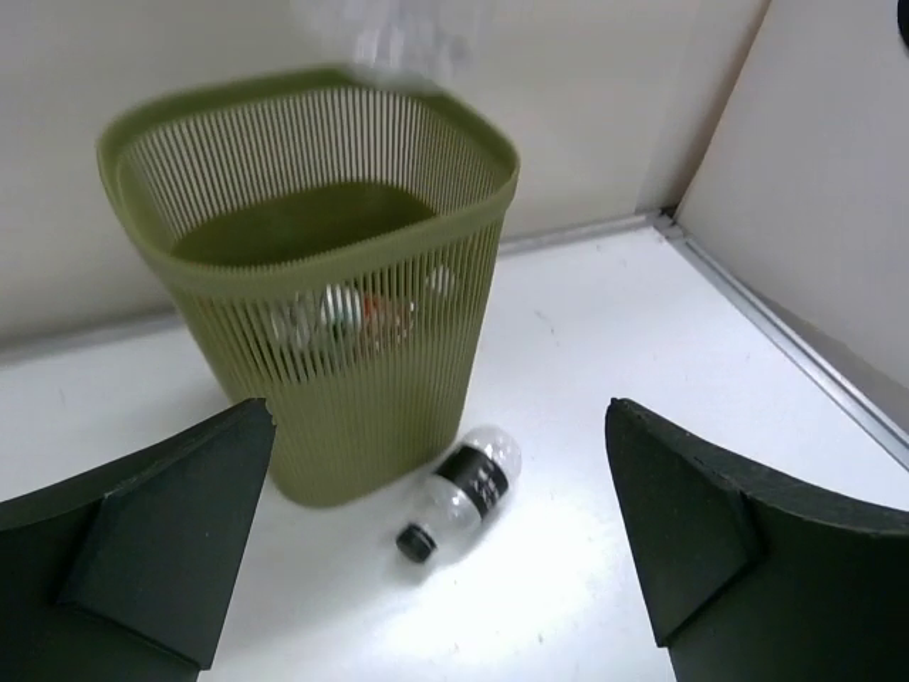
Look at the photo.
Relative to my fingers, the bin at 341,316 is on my left.
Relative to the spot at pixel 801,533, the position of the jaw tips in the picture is higher.
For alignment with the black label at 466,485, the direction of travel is right.
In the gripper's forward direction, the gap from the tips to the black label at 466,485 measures 5 inches.
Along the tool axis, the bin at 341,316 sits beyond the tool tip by 6 inches.
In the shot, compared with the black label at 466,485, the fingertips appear higher.
